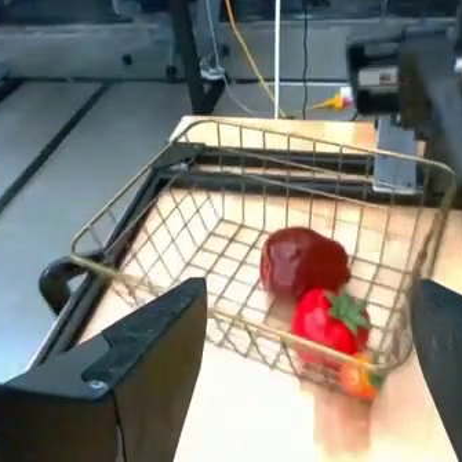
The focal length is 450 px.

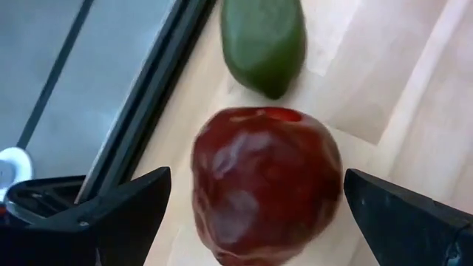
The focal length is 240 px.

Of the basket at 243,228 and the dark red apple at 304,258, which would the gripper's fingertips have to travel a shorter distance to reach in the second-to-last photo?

The dark red apple.

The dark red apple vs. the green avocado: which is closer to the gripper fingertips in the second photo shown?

The dark red apple.

